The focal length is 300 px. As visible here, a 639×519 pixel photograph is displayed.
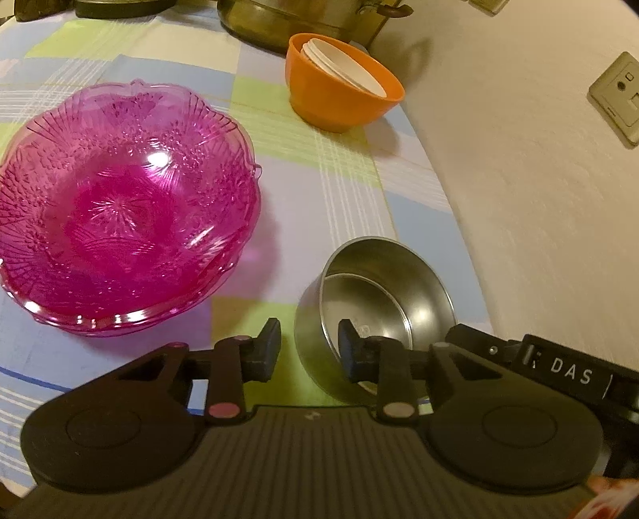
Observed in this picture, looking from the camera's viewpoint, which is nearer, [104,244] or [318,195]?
[104,244]

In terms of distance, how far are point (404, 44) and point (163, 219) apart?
59.5 cm

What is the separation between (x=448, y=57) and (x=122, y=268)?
534 millimetres

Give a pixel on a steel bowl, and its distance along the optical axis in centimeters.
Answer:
(383, 296), 21.6 centimeters

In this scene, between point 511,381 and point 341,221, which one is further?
point 341,221

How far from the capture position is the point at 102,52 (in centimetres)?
25.6

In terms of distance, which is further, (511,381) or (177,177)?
(177,177)

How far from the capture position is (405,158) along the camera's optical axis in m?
0.383

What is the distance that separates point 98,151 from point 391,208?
0.286m

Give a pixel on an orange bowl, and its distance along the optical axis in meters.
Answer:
[340, 88], 0.257 meters

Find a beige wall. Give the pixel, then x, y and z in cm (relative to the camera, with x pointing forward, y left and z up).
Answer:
(519, 180), at (27.7, -23.9, 8.7)

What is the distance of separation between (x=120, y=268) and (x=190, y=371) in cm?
11.0

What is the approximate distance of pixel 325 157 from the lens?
1.009 feet

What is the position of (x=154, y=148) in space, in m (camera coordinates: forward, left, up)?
(0.192, 0.119, 0.081)

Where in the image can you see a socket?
[619, 100]

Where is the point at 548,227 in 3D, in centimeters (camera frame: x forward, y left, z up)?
(24.0, -24.7, 2.9)

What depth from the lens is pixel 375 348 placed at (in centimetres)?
10.4

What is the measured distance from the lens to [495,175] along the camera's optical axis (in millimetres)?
310

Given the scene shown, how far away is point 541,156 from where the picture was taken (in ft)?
0.815

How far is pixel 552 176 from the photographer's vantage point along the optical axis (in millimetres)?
236

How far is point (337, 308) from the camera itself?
0.206 meters
